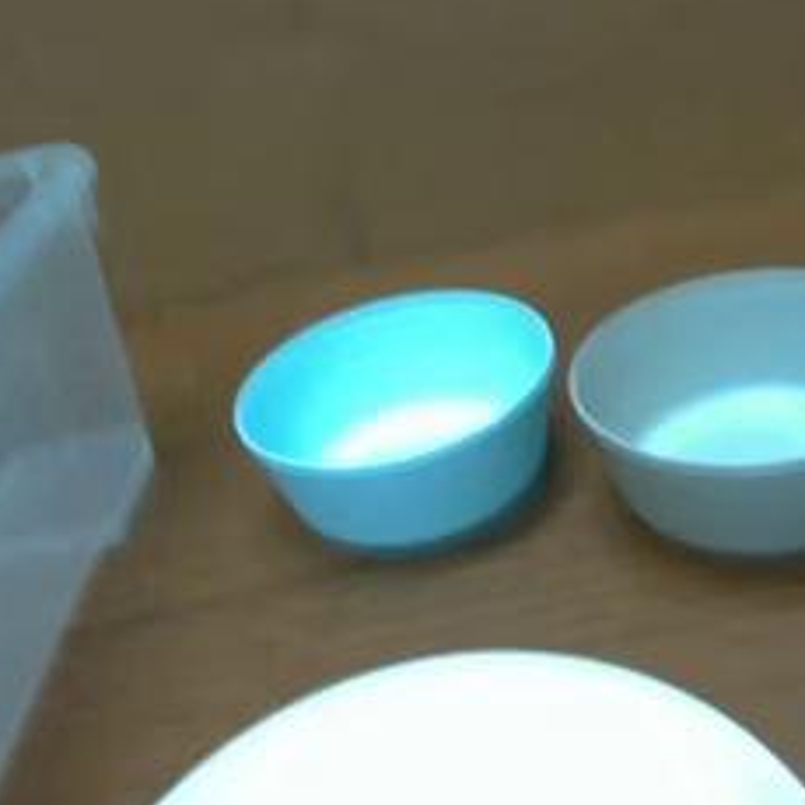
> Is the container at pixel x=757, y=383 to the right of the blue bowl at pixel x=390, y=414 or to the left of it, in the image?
right
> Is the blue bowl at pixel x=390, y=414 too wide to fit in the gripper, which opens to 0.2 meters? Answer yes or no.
no
